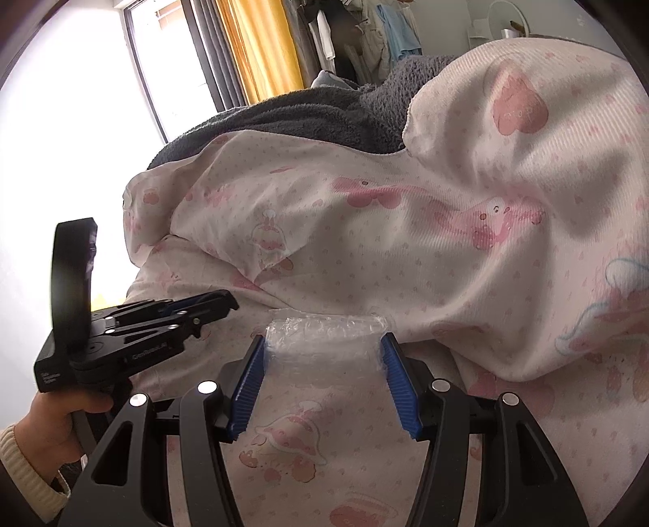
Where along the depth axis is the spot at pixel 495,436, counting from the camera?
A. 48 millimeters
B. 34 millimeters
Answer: A
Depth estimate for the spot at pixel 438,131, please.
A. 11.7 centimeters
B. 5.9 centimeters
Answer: A
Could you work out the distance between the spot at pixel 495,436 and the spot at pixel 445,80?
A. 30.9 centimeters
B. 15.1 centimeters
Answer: B
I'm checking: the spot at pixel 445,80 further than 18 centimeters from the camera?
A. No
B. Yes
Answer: A
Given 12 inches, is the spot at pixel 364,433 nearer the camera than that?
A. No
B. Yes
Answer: B
